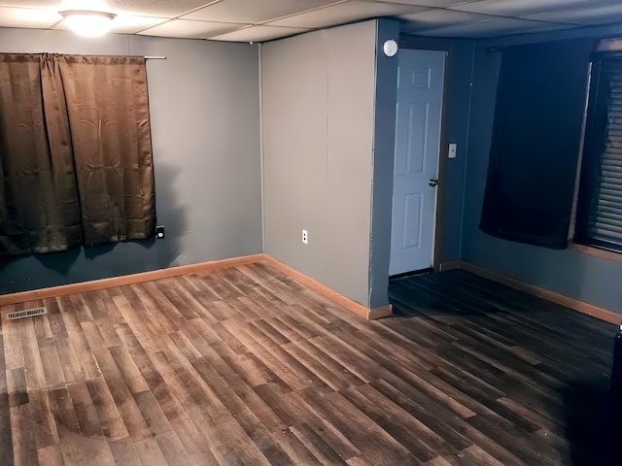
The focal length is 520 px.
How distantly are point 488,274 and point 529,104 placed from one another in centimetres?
159

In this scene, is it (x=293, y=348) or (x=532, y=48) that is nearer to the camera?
(x=293, y=348)

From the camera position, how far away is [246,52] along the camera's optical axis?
195 inches

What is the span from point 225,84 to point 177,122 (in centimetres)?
59

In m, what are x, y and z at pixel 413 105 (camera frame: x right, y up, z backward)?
(0.89, 1.11, -4.57)

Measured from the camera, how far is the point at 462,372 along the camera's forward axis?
3254 mm

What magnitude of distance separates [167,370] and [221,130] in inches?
98.4

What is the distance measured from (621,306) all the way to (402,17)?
8.73 feet

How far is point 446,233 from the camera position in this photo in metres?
5.08

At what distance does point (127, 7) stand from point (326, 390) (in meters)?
2.52

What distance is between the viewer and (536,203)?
4379 mm

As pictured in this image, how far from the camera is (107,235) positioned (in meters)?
4.56

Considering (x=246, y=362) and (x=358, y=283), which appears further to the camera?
(x=358, y=283)

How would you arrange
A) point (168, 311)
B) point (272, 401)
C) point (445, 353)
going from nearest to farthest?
point (272, 401), point (445, 353), point (168, 311)

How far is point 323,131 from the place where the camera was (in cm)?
428

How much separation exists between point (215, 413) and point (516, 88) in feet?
11.5

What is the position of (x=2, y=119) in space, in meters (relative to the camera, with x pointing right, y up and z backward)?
(-2.37, 0.87, -4.02)

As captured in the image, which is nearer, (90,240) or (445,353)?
(445,353)

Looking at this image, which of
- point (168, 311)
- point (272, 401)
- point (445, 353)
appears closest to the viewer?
point (272, 401)

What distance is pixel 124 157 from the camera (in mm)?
4508

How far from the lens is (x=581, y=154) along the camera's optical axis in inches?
160

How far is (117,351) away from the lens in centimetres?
349

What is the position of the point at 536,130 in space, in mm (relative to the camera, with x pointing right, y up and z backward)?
(1851, 840, -4301)
